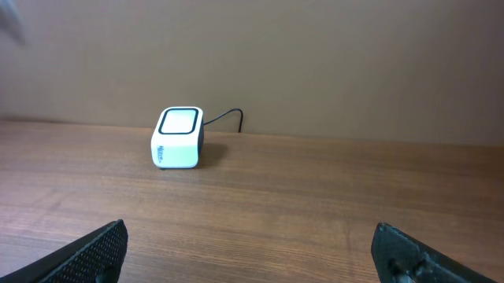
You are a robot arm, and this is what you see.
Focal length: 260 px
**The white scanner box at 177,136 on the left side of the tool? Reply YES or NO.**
YES

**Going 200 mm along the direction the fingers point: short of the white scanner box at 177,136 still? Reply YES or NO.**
YES

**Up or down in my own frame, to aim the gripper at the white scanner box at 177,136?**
down

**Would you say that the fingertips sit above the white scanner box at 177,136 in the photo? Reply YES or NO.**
NO

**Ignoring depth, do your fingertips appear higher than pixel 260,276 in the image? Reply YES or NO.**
YES

